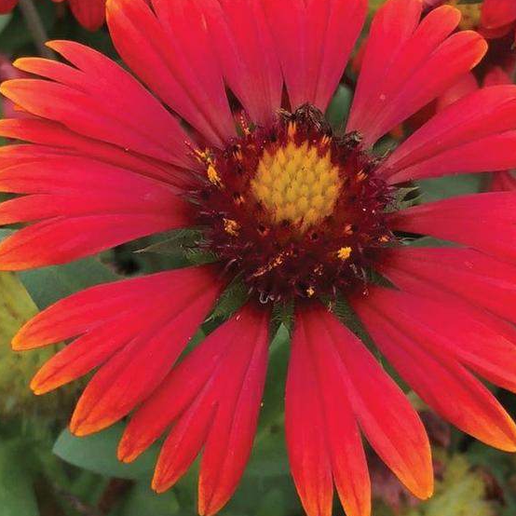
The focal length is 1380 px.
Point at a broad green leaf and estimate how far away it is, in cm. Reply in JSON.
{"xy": [103, 454], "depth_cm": 19.4}
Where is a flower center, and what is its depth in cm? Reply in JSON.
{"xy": [294, 208], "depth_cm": 19.2}
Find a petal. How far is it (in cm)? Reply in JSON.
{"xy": [332, 424], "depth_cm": 16.7}
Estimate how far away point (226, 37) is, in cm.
19.4
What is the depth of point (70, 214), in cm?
17.0
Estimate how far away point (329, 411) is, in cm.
16.9
